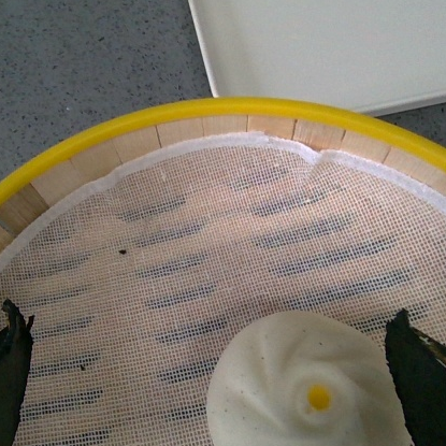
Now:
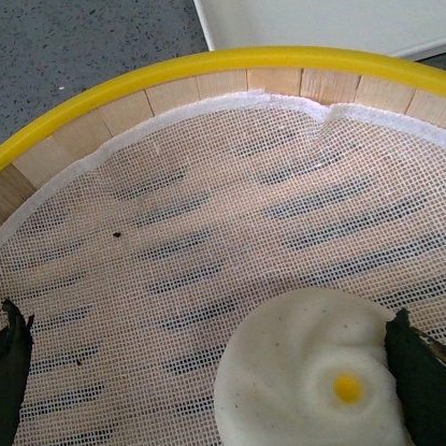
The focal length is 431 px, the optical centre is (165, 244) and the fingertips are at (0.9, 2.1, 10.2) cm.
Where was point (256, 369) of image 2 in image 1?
[243, 379]
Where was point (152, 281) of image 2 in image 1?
[153, 296]
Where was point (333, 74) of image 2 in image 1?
[322, 126]
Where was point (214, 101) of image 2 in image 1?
[218, 138]
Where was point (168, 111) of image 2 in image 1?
[175, 143]
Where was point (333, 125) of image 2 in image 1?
[322, 167]
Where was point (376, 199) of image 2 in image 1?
[356, 235]
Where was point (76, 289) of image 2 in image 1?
[82, 300]
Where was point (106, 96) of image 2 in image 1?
[121, 129]
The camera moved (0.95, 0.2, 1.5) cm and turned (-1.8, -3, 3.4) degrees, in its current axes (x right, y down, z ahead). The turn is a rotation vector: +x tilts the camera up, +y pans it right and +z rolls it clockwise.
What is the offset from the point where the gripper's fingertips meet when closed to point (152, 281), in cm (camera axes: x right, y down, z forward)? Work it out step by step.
Match in image 1: (153, 296)
Lens distortion: small
Corrected for the turn = (153, 296) rotated by (1.8, 3, -3.4) degrees = (178, 282)
Shift in x = 178 - 152 = 26 px
Pixels from centre = 178 - 165 = 13 px
Depth = (focal length × move right - pixels from centre × move ahead) / shift = (431 × 0.95 - 13 × 1.5) / 26 = (409.45 - 19.5) / 26 = 389.95 / 26 = 15.0 cm
Right of the camera = (x - centre x) × depth / focal length = (152 - 165) × 15.0 / 431 = -0.5 cm
Down from the camera = (y - centre y) × depth / focal length = (281 - 244) × 15.0 / 431 = 1.3 cm
Offset = (right, down, depth) - fingertips = (-0.5, 1.3, 15.0) - (0.9, 2.1, 10.2) = (-1.4, -0.8, 4.8) cm
Would closing now pinch that exact spot? no
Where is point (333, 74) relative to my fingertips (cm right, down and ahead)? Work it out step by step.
Match in image 1: (322, 126)
Lens distortion: small
Corrected for the turn = (322, 126) rotated by (1.8, 3, -3.4) degrees = (342, 99)
Shift in y = 99 - 74 = 25 px
Pixels from centre = 99 - 244 = -145 px
Depth = (focal length × move down - pixels from centre × move ahead) / shift = (431 × 0.2 - (-145) × 1.5) / 25 = (86.2 - (-217.5)) / 25 = 303.7 / 25 = 12.1 cm
Right of the camera = (x - centre x) × depth / focal length = (333 - 165) × 12.1 / 431 = 4.7 cm
Down from the camera = (y - centre y) × depth / focal length = (74 - 244) × 12.1 / 431 = -4.8 cm
Offset = (right, down, depth) - fingertips = (4.7, -4.8, 12.1) - (0.9, 2.1, 10.2) = (3.8, -6.9, 1.9) cm
Would closing now pinch that exact spot? no
